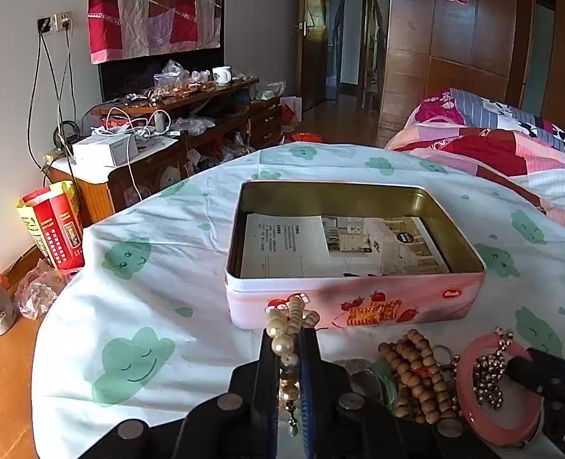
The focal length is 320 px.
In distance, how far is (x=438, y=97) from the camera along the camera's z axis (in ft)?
5.417

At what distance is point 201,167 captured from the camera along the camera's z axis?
157.0 cm

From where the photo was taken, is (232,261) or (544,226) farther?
(544,226)

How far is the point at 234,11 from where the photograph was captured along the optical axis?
188.4 cm

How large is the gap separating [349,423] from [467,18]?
324.9 cm

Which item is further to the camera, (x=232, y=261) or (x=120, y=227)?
(x=120, y=227)

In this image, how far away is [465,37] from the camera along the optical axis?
7.153 feet

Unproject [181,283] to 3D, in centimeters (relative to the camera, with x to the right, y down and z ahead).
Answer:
(-8.3, 4.4, 25.4)

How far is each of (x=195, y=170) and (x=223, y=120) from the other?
12.64 inches

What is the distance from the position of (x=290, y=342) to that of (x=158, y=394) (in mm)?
113

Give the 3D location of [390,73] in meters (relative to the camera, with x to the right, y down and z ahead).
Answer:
(1.032, -1.540, 2.753)

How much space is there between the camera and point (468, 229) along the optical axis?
34.7cm

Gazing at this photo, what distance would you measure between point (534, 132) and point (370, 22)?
3.746 meters

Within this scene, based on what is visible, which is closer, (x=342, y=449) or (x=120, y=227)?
(x=342, y=449)

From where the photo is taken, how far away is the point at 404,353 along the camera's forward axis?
17.9cm

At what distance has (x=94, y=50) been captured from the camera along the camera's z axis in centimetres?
100.8

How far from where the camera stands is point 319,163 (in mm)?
466

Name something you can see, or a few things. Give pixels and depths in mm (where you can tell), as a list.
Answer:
- pearl necklace (284,339)
- open pink tin (360,303): 214 mm
